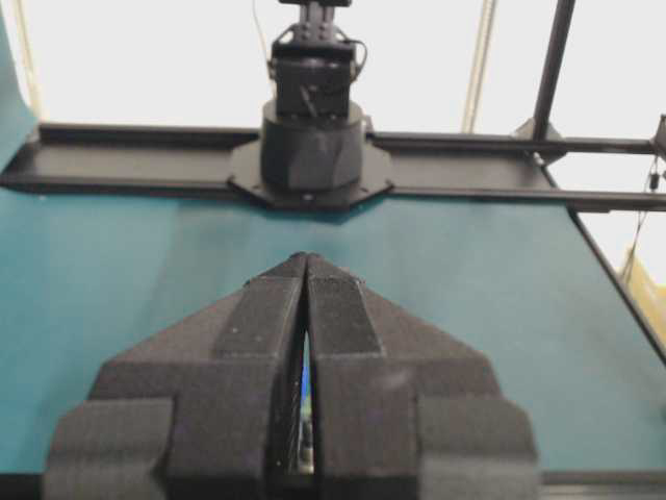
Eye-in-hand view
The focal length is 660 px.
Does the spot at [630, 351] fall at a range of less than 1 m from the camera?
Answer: Yes
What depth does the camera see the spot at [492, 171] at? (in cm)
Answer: 83.3 cm
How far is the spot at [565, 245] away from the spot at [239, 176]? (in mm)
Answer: 362 mm
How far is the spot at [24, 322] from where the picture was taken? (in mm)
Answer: 550 mm
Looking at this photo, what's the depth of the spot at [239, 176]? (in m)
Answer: 0.762 m
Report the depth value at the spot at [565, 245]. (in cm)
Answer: 67.3 cm
